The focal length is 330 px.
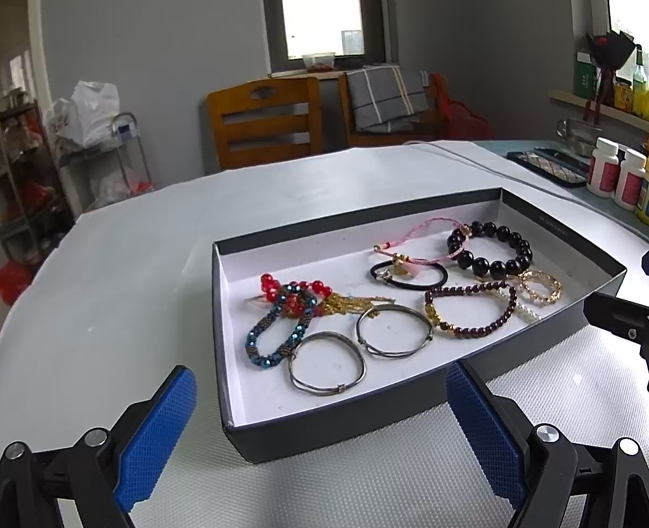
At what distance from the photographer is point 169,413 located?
3.34 inches

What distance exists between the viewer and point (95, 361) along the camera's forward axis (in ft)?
0.677

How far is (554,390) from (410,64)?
1392mm

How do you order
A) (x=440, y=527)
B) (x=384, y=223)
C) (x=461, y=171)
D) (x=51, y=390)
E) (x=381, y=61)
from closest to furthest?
(x=440, y=527)
(x=51, y=390)
(x=384, y=223)
(x=461, y=171)
(x=381, y=61)

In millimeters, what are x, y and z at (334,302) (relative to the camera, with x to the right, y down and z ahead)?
(8, 28, 236)

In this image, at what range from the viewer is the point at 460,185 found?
427 millimetres

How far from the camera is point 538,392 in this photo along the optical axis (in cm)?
15.7

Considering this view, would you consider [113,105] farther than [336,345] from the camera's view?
Yes

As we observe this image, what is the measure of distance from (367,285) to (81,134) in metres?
1.063

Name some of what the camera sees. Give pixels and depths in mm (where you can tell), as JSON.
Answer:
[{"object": "blue bead bracelet", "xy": [276, 335]}, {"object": "shallow dark grey box", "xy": [338, 434], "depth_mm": 145}, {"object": "dark red bead bracelet", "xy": [472, 309]}, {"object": "black bead bracelet", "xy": [490, 250]}]

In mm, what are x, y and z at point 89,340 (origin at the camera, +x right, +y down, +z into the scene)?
(-201, 63, 226)

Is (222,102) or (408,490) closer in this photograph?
(408,490)

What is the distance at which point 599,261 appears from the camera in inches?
8.06

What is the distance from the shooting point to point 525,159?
19.95 inches

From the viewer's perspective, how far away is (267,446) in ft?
0.436

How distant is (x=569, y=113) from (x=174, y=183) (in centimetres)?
147.5

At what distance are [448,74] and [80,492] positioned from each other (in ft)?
5.176

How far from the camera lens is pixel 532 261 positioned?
0.859 feet
